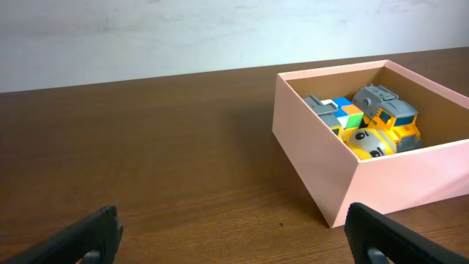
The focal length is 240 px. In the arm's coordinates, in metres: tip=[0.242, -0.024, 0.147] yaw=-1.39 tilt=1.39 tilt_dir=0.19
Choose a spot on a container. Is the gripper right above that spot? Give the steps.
Container: pixel (322, 172)
Spot straight below the gripper: below the image
Gap right in the image ≈ 0.095 m
Gap up in the image ≈ 0.129 m
Image right, in the arm's axes = (cos(yaw), sin(yaw)) = (cos(-1.39), sin(-1.39)) = (0.180, -0.984)
Image up, in the arm's axes = (-sin(yaw), cos(yaw)) = (0.984, 0.180)
Move = gap right × image right + gap up × image up = 0.095 × (0.180, -0.984) + 0.129 × (0.984, 0.180) = (0.144, -0.070) m
New position = tip + move = (0.242, -0.024) + (0.144, -0.070) = (0.386, -0.094) m
Length of the move = √(0.144² + (-0.070)²) = 0.160 m
Lined up (within 0.02 m)? 0.160 ≥ 0.02, so no
